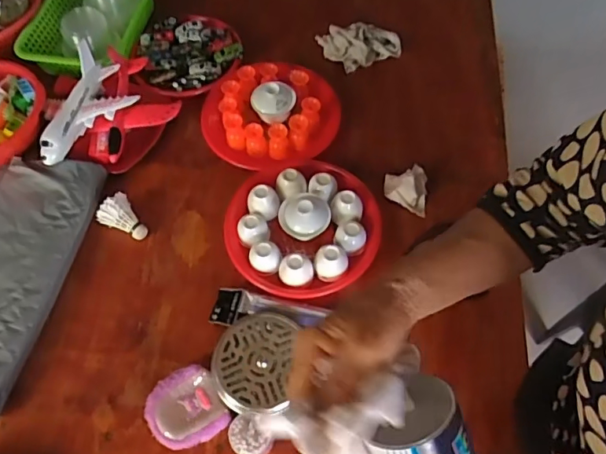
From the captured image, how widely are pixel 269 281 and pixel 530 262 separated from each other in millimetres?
471

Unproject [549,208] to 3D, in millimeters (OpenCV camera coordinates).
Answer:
(187, -14, 388)

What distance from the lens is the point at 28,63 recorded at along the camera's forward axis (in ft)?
3.251

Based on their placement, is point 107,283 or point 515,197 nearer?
point 515,197

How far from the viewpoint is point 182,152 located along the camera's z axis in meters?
0.978

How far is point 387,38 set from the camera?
1.027 m

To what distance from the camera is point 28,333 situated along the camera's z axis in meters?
0.757

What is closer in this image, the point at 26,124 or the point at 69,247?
the point at 69,247

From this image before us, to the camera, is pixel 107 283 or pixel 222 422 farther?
pixel 107 283

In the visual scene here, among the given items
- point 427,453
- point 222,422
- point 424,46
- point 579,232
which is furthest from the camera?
point 424,46

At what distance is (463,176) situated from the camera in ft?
2.974

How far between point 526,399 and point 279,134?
57.7 centimetres

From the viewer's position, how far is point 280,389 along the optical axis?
0.717 metres

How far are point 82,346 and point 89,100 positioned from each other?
43.3 centimetres

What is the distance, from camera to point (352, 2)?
3.841ft

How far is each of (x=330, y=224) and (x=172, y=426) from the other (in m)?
0.381

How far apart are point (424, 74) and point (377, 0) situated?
23.3cm

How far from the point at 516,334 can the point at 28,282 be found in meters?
0.737

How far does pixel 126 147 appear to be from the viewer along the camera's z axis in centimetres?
90.9

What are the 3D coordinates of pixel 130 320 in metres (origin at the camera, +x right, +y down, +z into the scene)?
(-0.269, 0.147, 0.797)

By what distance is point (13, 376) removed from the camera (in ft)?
2.408

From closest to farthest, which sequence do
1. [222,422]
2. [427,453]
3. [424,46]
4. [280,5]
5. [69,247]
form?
1. [427,453]
2. [222,422]
3. [69,247]
4. [424,46]
5. [280,5]

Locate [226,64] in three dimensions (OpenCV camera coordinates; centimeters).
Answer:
(-15.2, -32.4, 101.8)
